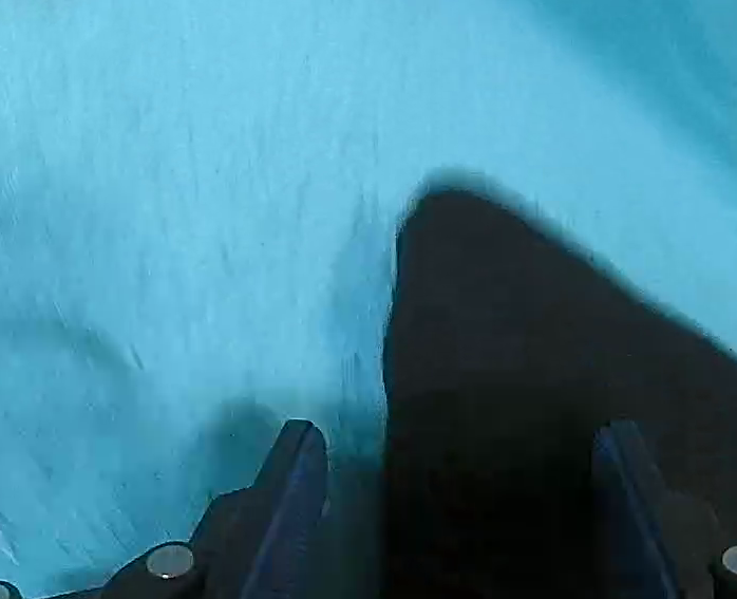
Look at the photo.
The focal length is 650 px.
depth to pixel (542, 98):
15.8 inches
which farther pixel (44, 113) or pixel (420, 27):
pixel (420, 27)
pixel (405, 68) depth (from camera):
11.7 inches
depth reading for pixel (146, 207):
6.5 inches
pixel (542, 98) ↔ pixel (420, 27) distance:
4.2 inches
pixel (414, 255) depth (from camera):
8.5 inches
